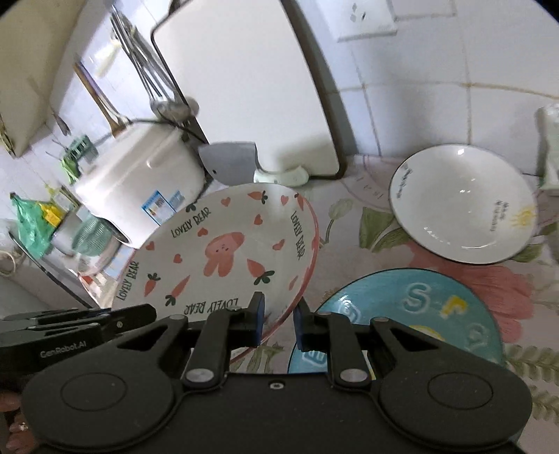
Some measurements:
Input: Which is closer to the camera if you compare the spot at pixel (357, 120) and the spot at pixel (443, 178)?
Output: spot at pixel (443, 178)
Input: How far away from the viewer does the spot at pixel (177, 66) sit (centimetres)? Just the number.
Output: 36.8
Input: What's the straight distance from the spot at pixel (343, 100) over to the spot at pixel (140, 160) (centimetres)? Just the number.
Output: 36.5
Input: Which is nearest the camera out of the spot at pixel (241, 33) and the spot at pixel (99, 253)?
Output: spot at pixel (241, 33)
Input: Compute the depth of the spot at pixel (343, 100) in camera coordinates. In centimetres, please. Just the number.
Output: 34.4
Input: Estimate the true distance between the spot at pixel (443, 178) and the spot at pixel (99, 253). In centimetres, please. Just the number.
Output: 78.5
